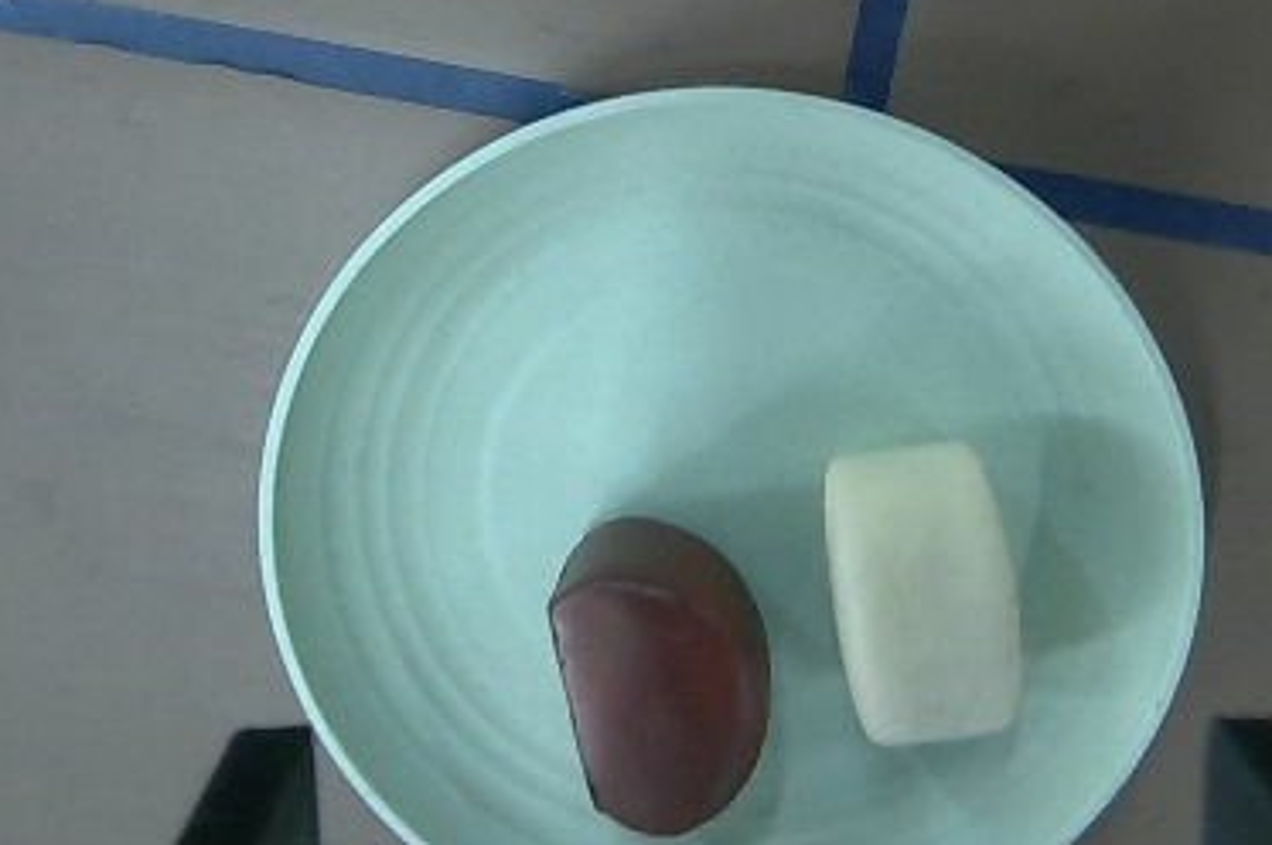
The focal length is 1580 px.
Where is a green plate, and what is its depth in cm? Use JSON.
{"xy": [670, 301], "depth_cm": 34.9}
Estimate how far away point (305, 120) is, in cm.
34.9
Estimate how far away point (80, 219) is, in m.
0.359
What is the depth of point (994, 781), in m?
0.354
